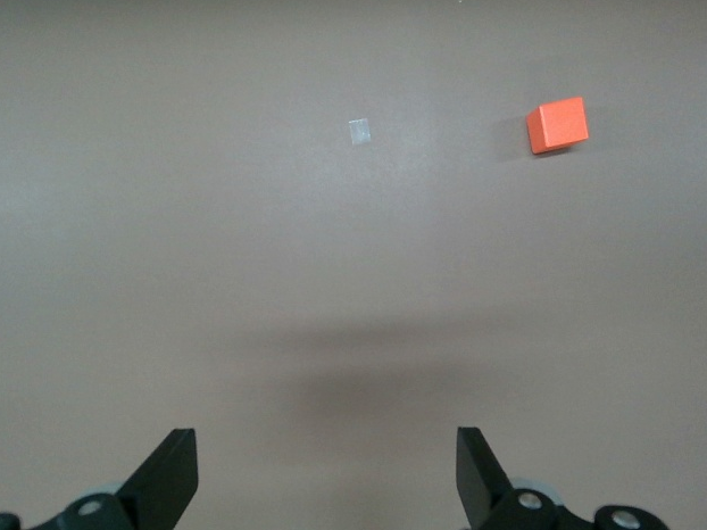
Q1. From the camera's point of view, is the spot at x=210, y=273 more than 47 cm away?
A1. yes

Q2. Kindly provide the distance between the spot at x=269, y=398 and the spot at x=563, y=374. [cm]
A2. approx. 39.6 cm

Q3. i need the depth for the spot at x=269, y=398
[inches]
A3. approx. 23.8 in

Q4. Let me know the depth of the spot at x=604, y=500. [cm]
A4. approx. 59.0 cm

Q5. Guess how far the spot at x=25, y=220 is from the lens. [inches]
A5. approx. 23.7 in

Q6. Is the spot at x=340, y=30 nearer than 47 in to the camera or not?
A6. yes

